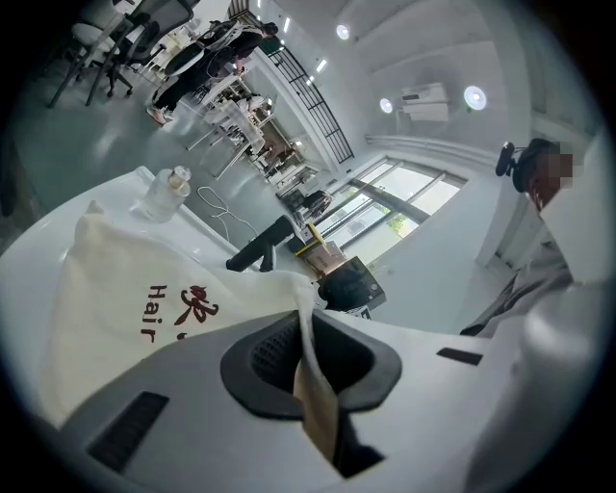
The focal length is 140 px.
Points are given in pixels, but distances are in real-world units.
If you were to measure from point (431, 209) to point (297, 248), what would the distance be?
3.106 metres

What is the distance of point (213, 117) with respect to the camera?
105.4 cm

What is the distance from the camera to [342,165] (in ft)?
18.139

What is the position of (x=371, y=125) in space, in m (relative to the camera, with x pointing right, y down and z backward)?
(2.691, -4.720, -4.682)

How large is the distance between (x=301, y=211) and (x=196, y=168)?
13.230 ft

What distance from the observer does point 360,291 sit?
4.990 ft

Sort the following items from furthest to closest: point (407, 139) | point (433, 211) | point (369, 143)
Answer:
1. point (369, 143)
2. point (407, 139)
3. point (433, 211)

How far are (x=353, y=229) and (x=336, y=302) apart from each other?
243.7cm

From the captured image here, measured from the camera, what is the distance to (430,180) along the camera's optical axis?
303.2 cm

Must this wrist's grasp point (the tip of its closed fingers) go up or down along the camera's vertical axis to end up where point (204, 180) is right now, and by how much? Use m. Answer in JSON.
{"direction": "up", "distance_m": 0.684}

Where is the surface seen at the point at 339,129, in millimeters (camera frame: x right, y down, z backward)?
(1331, -4341, -4734)

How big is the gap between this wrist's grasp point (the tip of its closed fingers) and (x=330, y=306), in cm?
168.4

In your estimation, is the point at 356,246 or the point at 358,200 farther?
the point at 358,200

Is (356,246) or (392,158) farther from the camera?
(392,158)

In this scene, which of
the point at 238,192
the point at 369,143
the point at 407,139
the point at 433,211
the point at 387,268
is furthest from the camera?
the point at 369,143

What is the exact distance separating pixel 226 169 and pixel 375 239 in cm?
322.6

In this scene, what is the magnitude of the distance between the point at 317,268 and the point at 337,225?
1.596 m

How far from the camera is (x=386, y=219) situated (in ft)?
10.421

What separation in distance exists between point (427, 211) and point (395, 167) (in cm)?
230.7

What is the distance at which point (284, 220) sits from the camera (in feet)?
0.914

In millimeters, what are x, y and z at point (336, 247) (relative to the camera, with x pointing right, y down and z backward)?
(652, 136, -2968)

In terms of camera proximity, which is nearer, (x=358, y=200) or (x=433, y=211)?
(x=433, y=211)

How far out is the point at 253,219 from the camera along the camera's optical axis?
1832 millimetres

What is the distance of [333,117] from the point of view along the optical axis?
4.407 metres

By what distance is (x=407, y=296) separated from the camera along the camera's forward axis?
1809mm

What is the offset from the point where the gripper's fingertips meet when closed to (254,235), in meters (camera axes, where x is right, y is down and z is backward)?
(-0.571, -0.120, -1.464)

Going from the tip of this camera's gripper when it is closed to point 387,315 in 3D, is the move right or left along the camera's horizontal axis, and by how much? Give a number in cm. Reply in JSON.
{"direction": "right", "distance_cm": 119.7}
